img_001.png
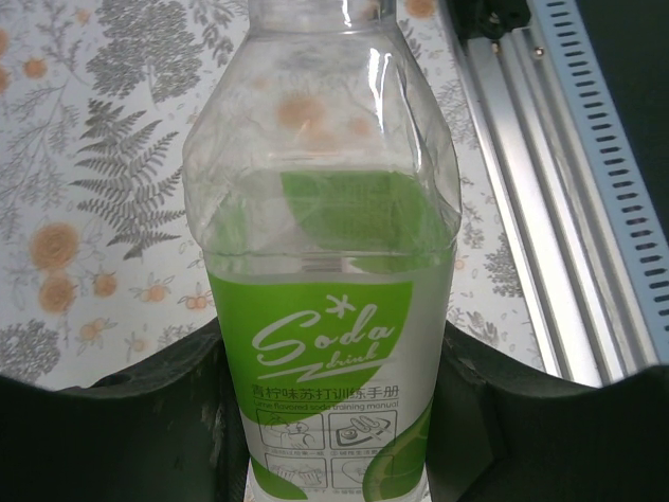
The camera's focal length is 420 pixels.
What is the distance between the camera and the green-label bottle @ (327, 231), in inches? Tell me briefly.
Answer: Close to 3.0 inches.
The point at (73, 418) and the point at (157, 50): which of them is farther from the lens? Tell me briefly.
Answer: The point at (157, 50) is the more distant one.
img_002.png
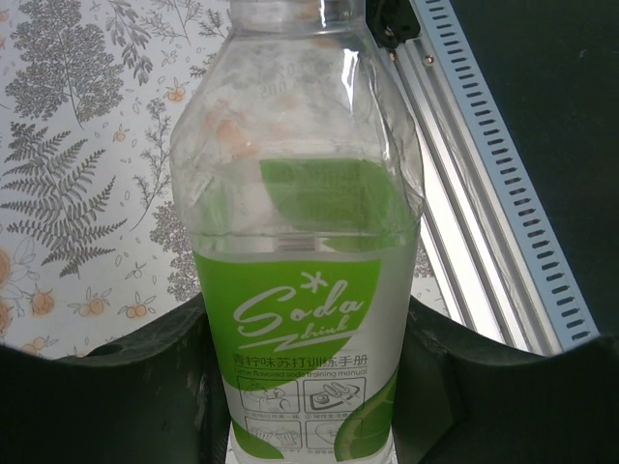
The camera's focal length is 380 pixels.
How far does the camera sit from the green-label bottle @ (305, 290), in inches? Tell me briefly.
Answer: The camera is 3.1 inches from the green-label bottle @ (305, 290).
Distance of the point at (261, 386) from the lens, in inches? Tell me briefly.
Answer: I'd estimate 3.7 inches.
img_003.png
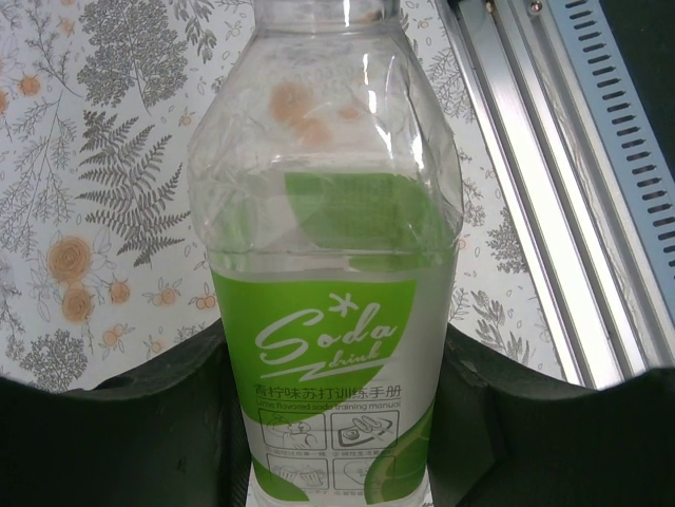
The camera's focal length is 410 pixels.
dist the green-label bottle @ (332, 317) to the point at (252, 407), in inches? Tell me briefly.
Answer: Just about 1.3 inches.
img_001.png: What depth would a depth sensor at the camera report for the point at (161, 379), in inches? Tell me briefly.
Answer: About 3.0 inches from the camera.
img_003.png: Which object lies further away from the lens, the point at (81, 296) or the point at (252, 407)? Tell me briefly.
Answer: The point at (81, 296) is more distant.
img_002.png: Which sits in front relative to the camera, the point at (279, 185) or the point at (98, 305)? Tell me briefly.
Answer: The point at (279, 185) is closest.
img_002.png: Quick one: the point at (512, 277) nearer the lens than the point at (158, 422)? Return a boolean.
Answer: false
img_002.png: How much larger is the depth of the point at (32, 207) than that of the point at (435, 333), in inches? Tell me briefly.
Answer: The point at (32, 207) sits 9.7 inches further back.
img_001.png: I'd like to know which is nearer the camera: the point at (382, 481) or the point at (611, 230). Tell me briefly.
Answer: The point at (382, 481) is in front.
